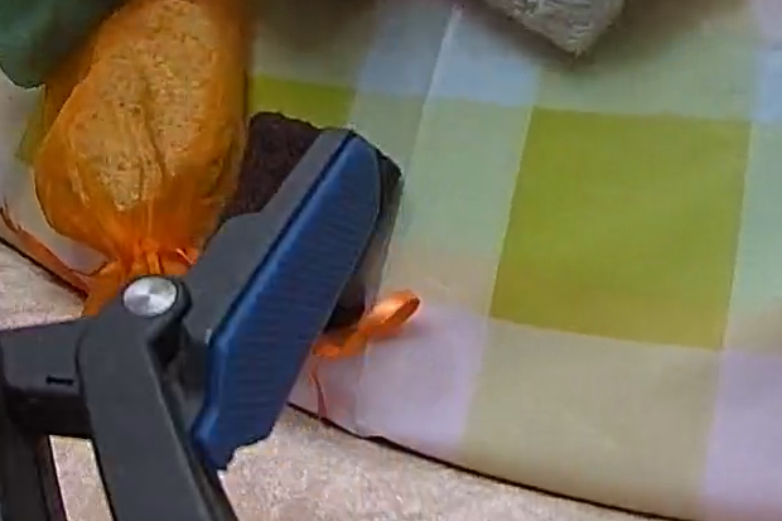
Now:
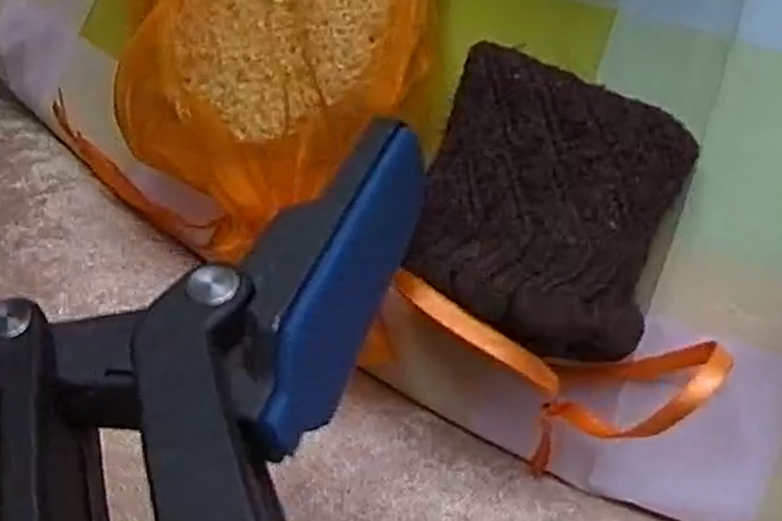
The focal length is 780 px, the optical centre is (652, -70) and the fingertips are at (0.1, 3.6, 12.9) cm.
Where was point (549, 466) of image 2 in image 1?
[328, 416]
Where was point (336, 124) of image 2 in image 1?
[177, 188]
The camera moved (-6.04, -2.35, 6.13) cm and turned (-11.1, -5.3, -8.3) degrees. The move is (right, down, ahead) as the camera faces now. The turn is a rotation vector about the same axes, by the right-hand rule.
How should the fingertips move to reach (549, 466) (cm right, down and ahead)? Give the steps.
Same point in image 1: (328, 416)
Lens distortion: large, but it mostly cancels out here
Without the rotation = (328, 416) rotated by (11.1, 5.3, 8.3) degrees = (385, 176)
Parallax in y = 176 − 466 = -290 px
Pixels from centre = 176 − (-70) = 246 px
Depth = (focal length × move down − pixels from centre × move ahead) ÷ parallax = (780 × (-2.35) − 246 × 6.13) ÷ (-290) = (-1833 − 1507.98) ÷ (-290) = -3340.98 ÷ (-290) = 11.5 cm
Right of the camera ≈ -1.9 cm
Down from the camera ≈ 9.6 cm
From the fingertips = (right, down, depth) − fingertips = (-1.9, 9.6, 11.5) − (0.1, 3.6, 12.9) = (-2.0, 6.0, -1.4) cm
Between the fingers? no
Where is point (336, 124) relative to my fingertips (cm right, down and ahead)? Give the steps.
Same point in image 1: (177, 188)
Lens distortion: too large to triangulate
Depth by eye ≈ 13.6 cm
Right of the camera ≈ -6.0 cm
Down from the camera ≈ 3.7 cm
From the fingertips = (right, down, depth) − fingertips = (-6.0, 3.7, 13.6) − (0.1, 3.6, 12.9) = (-6.1, 0.1, 0.7) cm
Between the fingers? no
